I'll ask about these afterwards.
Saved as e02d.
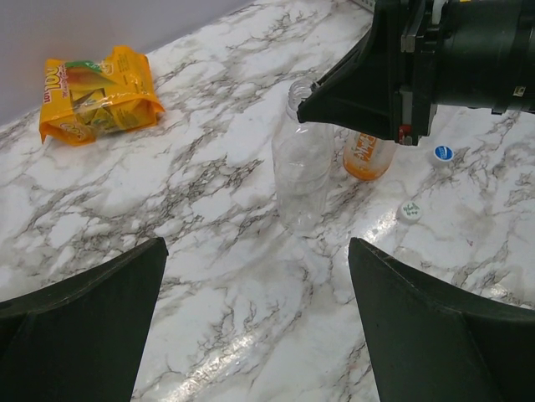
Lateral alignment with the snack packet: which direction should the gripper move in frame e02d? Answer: left
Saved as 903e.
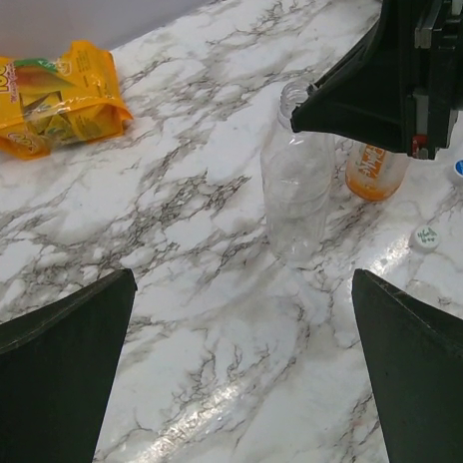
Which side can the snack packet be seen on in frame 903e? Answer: left
